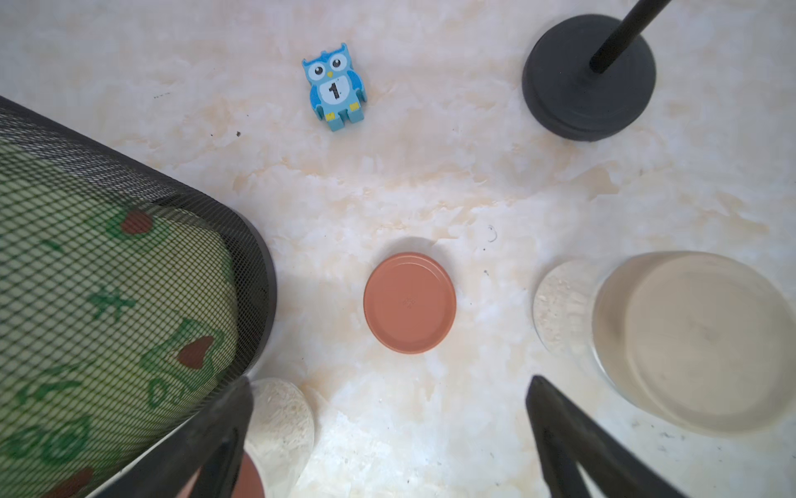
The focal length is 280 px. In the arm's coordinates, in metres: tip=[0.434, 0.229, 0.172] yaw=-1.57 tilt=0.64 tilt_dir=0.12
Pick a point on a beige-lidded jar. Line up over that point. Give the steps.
Beige-lidded jar: pixel (697, 341)
Where the gripper would land: (404, 333)
Gap right in the picture ≈ 0.143 m
Gap up in the picture ≈ 0.013 m, after correcting for the viewing angle (in raw pixels, the point is below the landing spot)
Picture right, in the arm's axes = (cos(yaw), sin(yaw)) = (cos(-1.57), sin(-1.57)) = (0.001, -1.000)
Picture up, in the arm's axes = (-sin(yaw), cos(yaw)) = (1.000, 0.001)
Move = gap right × picture right + gap up × picture up = 0.143 × (0.001, -1.000) + 0.013 × (1.000, 0.001) = (0.013, -0.143) m
Goal = tip + move = (0.434, 0.229) + (0.013, -0.143) = (0.447, 0.086) m
Length of the move = √(0.013² + (-0.143)²) = 0.144 m
Lined up already (within 0.02 m)? 0.144 ≥ 0.02, so no
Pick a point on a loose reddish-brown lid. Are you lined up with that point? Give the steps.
Loose reddish-brown lid: pixel (409, 301)
Where the gripper would land: (404, 333)
Gap right in the picture ≈ 0.005 m
Gap up in the picture ≈ 0.025 m
Picture right, in the arm's axes = (cos(yaw), sin(yaw)) = (cos(-1.57), sin(-1.57)) = (0.001, -1.000)
Picture up, in the arm's axes = (-sin(yaw), cos(yaw)) = (1.000, 0.001)
Move = gap right × picture right + gap up × picture up = 0.005 × (0.001, -1.000) + 0.025 × (1.000, 0.001) = (0.025, -0.005) m
Goal = tip + move = (0.434, 0.229) + (0.025, -0.005) = (0.459, 0.224) m
Length of the move = √(0.025² + (-0.005)²) = 0.025 m
Lined up (within 0.02 m)? 0.025 ≥ 0.02, so no
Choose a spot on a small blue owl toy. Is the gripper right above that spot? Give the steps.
Small blue owl toy: pixel (338, 88)
Where the gripper would land: (404, 333)
Gap right in the picture ≈ -0.063 m
Gap up in the picture ≈ 0.209 m
Picture right, in the arm's axes = (cos(yaw), sin(yaw)) = (cos(-1.57), sin(-1.57)) = (0.001, -1.000)
Picture up, in the arm's axes = (-sin(yaw), cos(yaw)) = (1.000, 0.001)
Move = gap right × picture right + gap up × picture up = -0.063 × (0.001, -1.000) + 0.209 × (1.000, 0.001) = (0.209, 0.063) m
Goal = tip + move = (0.434, 0.229) + (0.209, 0.063) = (0.643, 0.292) m
Length of the move = √(0.209² + 0.063²) = 0.218 m
Lined up (within 0.02 m)? 0.218 ≥ 0.02, so no
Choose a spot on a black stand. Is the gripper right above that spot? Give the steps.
Black stand: pixel (588, 78)
Where the gripper would land: (404, 333)
Gap right in the picture ≈ 0.168 m
Gap up in the picture ≈ 0.213 m
Picture right, in the arm's axes = (cos(yaw), sin(yaw)) = (cos(-1.57), sin(-1.57)) = (0.001, -1.000)
Picture up, in the arm's axes = (-sin(yaw), cos(yaw)) = (1.000, 0.001)
Move = gap right × picture right + gap up × picture up = 0.168 × (0.001, -1.000) + 0.213 × (1.000, 0.001) = (0.213, -0.168) m
Goal = tip + move = (0.434, 0.229) + (0.213, -0.168) = (0.647, 0.061) m
Length of the move = √(0.213² + (-0.168)²) = 0.271 m
Lined up (within 0.02 m)? 0.271 ≥ 0.02, so no
